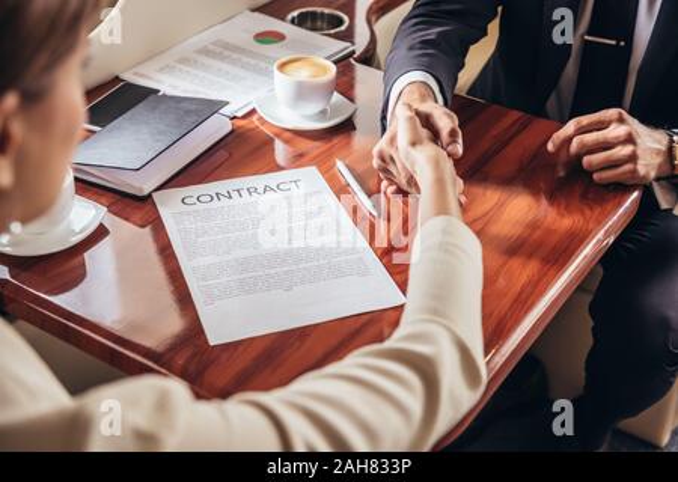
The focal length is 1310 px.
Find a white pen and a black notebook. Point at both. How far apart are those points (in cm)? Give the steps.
White pen: pixel (356, 187), depth ≈ 167.7 cm
Black notebook: pixel (146, 131), depth ≈ 172.5 cm
Offset in the image plane ≈ 28.6 cm
Depth offset = 172.5 - 167.7 = 4.8 cm
Distance = sqrt(offset in the image plane^2 + depth offset^2) = sqrt(28.6^2 + 4.8^2) = 29.0 cm
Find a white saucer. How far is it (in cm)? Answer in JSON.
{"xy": [305, 122], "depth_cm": 180.7}
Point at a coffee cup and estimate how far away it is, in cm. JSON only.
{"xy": [54, 211], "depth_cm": 155.7}
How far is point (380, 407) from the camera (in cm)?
128.7
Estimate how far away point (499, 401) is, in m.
2.20
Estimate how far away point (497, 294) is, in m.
1.52
